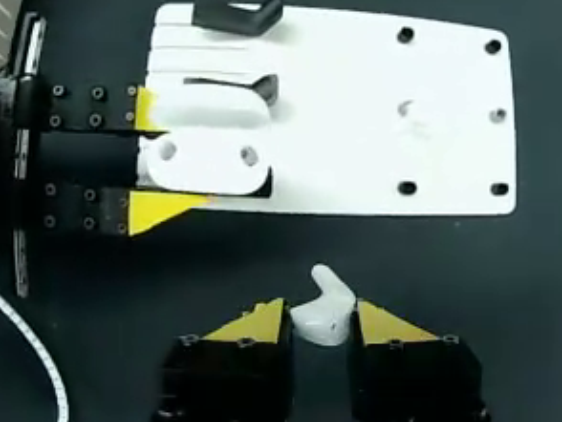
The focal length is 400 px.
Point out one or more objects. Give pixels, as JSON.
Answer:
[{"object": "small white earbud", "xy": [324, 304]}]

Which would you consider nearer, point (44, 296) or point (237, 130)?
point (237, 130)

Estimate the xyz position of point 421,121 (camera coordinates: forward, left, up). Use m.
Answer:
(0.289, -0.107, 0.067)

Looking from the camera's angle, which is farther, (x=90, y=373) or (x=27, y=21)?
(x=90, y=373)

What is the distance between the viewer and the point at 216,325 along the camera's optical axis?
0.303m

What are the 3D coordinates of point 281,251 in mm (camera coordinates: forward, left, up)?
(301, 0, -30)

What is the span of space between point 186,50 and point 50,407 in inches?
13.68

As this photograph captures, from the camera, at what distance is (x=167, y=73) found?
28.8 centimetres

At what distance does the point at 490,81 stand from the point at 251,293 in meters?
0.258

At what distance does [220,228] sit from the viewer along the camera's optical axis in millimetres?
299

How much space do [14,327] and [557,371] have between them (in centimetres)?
51.3

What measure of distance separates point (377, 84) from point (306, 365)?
0.746ft

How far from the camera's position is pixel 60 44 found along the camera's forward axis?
0.970 feet

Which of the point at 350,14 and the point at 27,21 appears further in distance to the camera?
the point at 350,14

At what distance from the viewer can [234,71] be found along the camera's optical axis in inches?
11.34

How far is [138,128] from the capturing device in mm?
162

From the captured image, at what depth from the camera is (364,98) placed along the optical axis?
288 mm

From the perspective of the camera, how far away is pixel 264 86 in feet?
0.828
